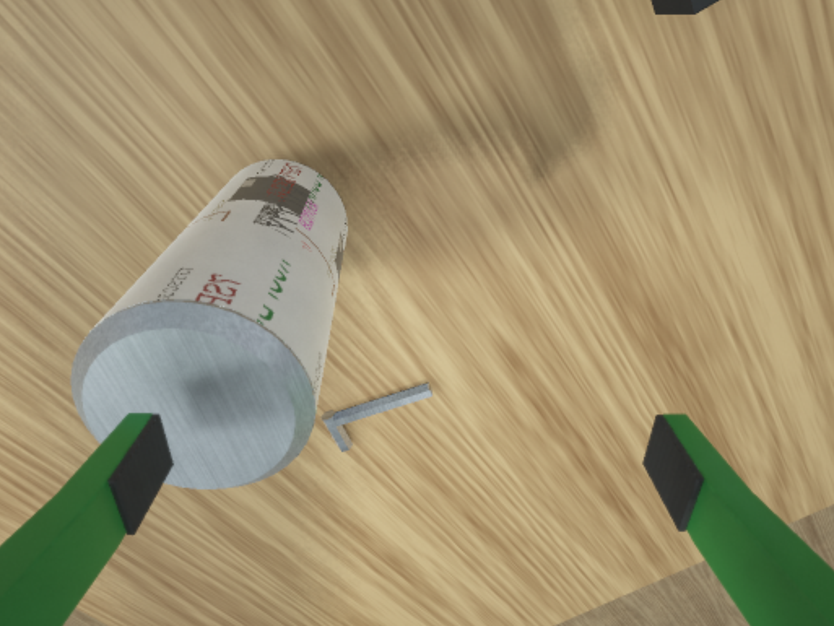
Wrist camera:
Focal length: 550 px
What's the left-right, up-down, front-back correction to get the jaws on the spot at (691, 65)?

right: 0.111 m, up: 0.062 m, forward: 0.149 m

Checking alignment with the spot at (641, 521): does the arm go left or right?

right

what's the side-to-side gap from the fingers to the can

left: 0.038 m

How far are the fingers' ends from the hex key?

0.172 m

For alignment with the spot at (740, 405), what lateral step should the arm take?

right: 0.183 m

